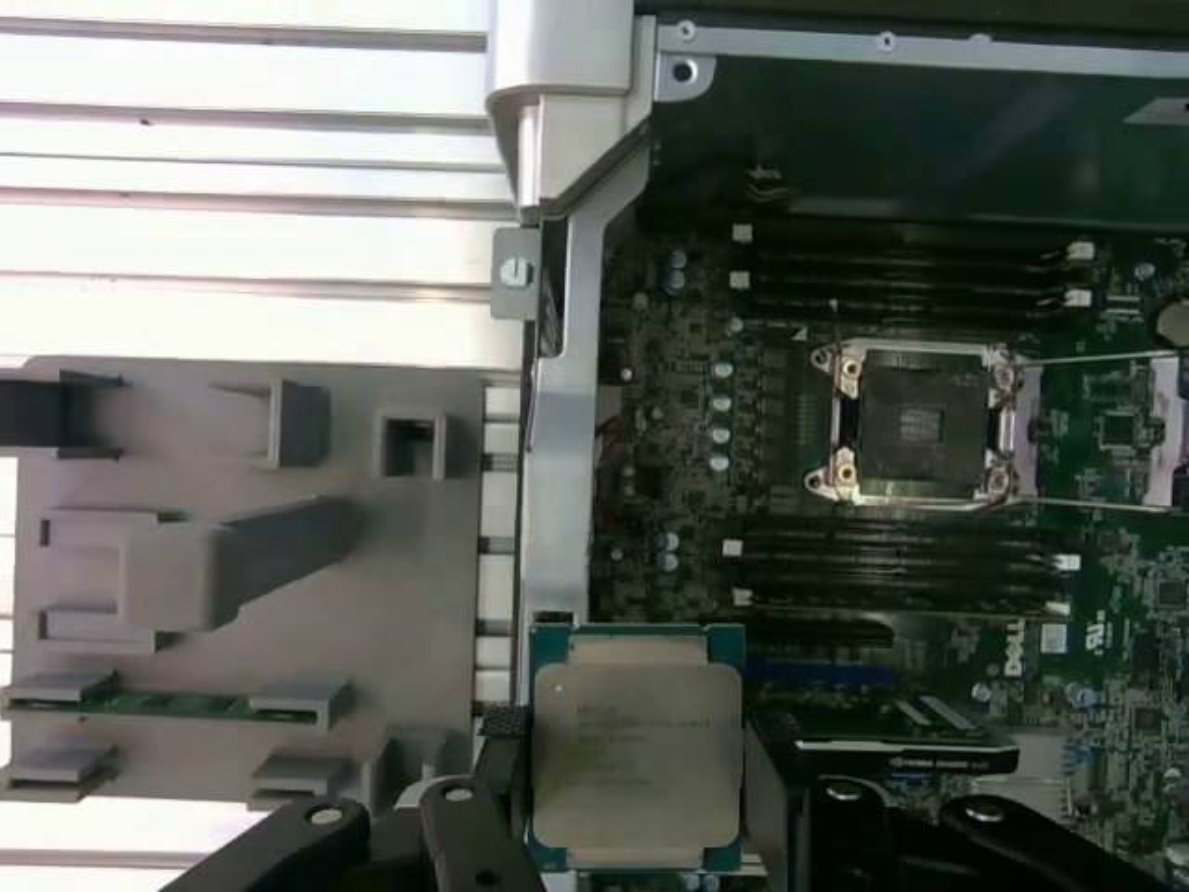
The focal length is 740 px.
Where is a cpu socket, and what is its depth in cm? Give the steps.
Position in the image: (926, 435)
Edges: (832, 419), (1023, 430)
Apparent size = √((1023 - 832)² + (430 - 419)²) = 191 px
Real size ≈ 8.4 cm
Depth = focal length × real size / apparent size = 740 × 8.4 / 191 = 32.5 cm
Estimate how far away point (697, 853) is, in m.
0.146
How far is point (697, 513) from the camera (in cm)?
33.5
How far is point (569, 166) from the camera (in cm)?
18.4
